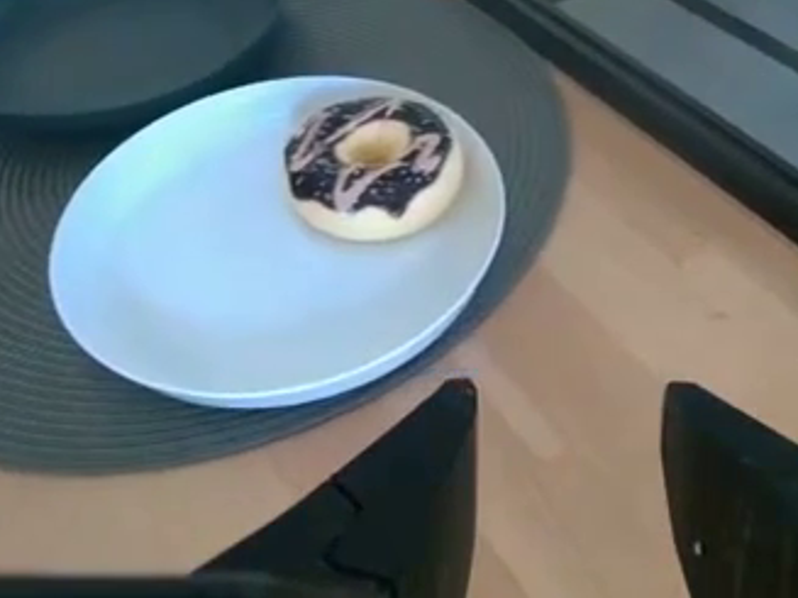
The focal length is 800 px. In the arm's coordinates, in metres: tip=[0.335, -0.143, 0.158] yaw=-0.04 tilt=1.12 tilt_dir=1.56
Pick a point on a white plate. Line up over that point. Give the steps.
White plate: pixel (186, 289)
Going straight down, the gripper lands: below the picture
Offset right in the picture ≈ -0.158 m
Offset up in the picture ≈ 0.177 m
Picture right, in the arm's axes = (cos(yaw), sin(yaw)) = (cos(-0.04), sin(-0.04)) = (0.999, -0.040)
Picture up, in the arm's axes = (-sin(yaw), cos(yaw)) = (0.040, 0.999)
Move = offset right × picture right + offset up × picture up = -0.158 × (0.999, -0.040) + 0.177 × (0.040, 0.999) = (-0.151, 0.183) m
Goal = tip + move = (0.335, -0.143) + (-0.151, 0.183) = (0.184, 0.040) m
Length of the move = √((-0.151)² + 0.183²) = 0.237 m
Lined up before the move (within 0.02 m)? 0.237 ≥ 0.02, so no
